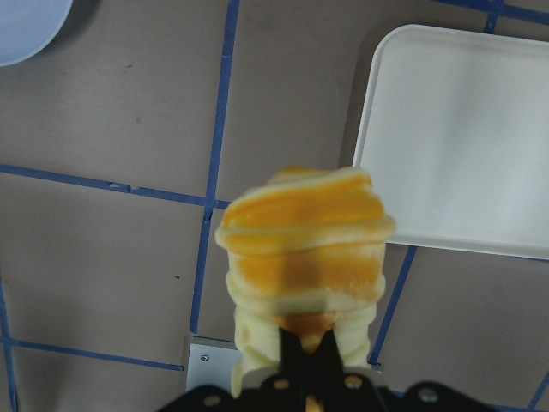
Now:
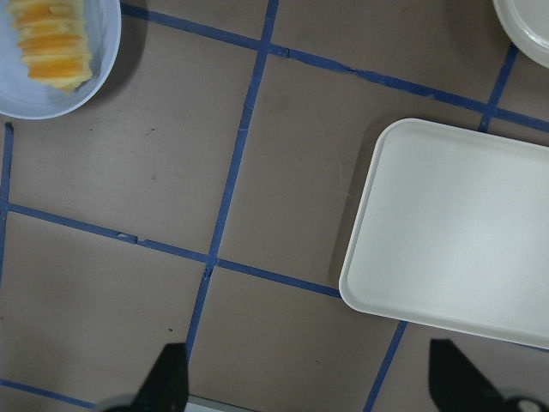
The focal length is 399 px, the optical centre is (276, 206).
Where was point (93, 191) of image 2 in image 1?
[77, 141]
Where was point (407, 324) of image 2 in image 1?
[416, 249]
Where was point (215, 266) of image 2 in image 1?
[215, 208]
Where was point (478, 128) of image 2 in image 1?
[484, 29]
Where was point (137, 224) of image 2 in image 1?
[128, 172]
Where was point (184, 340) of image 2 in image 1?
[193, 286]
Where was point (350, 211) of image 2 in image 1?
[350, 136]
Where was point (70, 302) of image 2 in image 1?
[72, 259]
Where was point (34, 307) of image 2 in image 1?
[37, 267]
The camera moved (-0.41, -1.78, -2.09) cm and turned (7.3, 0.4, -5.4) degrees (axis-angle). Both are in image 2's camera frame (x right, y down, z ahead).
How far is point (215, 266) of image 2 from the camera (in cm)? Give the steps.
Same point in image 1: (215, 208)
Lens distortion: small
With the camera's turn undone = (215, 208) rotated by (-7.3, -0.4, 5.4) degrees = (209, 253)
Parallax in y = 253 − 266 = -13 px
Pixels from centre = 253 − 206 = 47 px
Depth = (focal length × move down − pixels from centre × move ahead) ÷ parallax = (399 × (-1.78) − 47 × (-2.09)) ÷ (-13) = (-710.22 − (-98.23)) ÷ (-13) = -611.99 ÷ (-13) = 47.1 cm
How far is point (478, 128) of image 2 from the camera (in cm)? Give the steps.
Same point in image 1: (484, 29)
Lens distortion: small
With the camera's turn undone = (484, 29) rotated by (-7.3, -0.4, 5.4) degrees = (484, 106)
Parallax in y = 106 − 128 = -22 px
Pixels from centre = 106 − 206 = -100 px
Depth = (focal length × move down − pixels from centre × move ahead) ÷ parallax = (399 × (-1.78) − (-100) × (-2.09)) ÷ (-22) = (-710.22 − 209) ÷ (-22) = -919.22 ÷ (-22) = 41.8 cm
